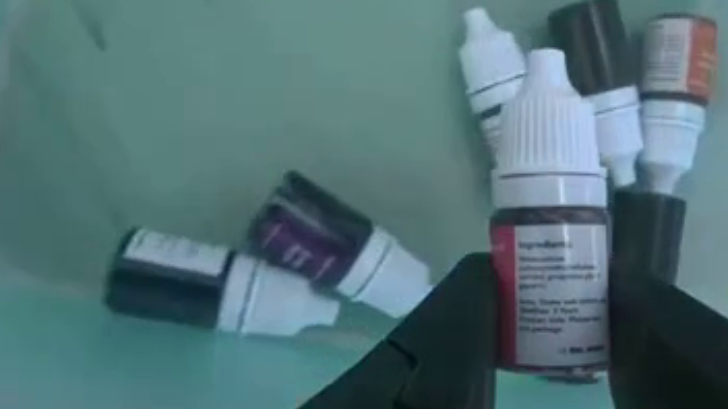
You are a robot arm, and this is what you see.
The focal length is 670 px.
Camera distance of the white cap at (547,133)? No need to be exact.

roughly 0.10 m

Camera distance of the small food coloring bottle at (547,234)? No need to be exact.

roughly 0.09 m

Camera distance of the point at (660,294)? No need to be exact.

roughly 0.08 m

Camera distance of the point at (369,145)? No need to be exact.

roughly 0.17 m

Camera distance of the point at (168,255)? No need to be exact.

roughly 0.15 m

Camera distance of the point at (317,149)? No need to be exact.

roughly 0.17 m

